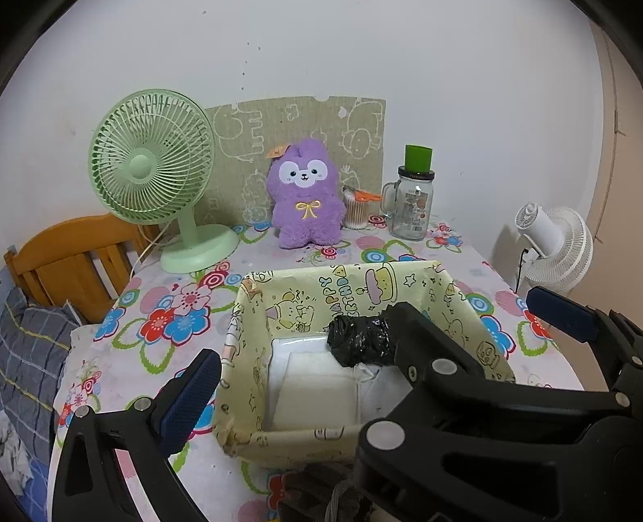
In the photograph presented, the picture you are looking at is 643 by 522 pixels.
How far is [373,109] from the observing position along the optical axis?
47.0cm

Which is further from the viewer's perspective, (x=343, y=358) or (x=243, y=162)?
(x=243, y=162)

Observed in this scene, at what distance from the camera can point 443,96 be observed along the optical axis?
0.454m

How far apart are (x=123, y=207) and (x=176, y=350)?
0.235m

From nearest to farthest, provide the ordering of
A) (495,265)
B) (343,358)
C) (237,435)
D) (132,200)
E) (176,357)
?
(237,435) → (343,358) → (176,357) → (132,200) → (495,265)

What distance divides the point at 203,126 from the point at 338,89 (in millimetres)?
306

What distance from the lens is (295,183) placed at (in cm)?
44.1

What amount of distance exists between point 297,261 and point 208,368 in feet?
1.109

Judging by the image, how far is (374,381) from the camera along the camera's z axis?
0.728 feet

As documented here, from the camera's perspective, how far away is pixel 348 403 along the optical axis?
185mm

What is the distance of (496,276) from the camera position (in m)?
0.376

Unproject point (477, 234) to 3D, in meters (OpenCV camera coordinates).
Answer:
(0.483, -0.090, 0.671)

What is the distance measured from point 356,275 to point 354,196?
302 millimetres

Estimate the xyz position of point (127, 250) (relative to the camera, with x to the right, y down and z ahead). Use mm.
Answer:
(-542, -41, 546)

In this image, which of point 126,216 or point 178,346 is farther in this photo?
point 126,216

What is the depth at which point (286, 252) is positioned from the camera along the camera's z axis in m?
0.456

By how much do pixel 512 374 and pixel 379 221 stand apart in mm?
472

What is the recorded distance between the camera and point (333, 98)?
45.0 centimetres

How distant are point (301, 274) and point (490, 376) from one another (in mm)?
182

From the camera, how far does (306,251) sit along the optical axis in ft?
1.491

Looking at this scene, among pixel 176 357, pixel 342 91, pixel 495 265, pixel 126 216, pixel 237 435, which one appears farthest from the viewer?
pixel 495 265

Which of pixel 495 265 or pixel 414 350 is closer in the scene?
pixel 414 350

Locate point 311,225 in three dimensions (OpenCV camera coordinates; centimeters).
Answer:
(-1.8, -6.3, 44.4)
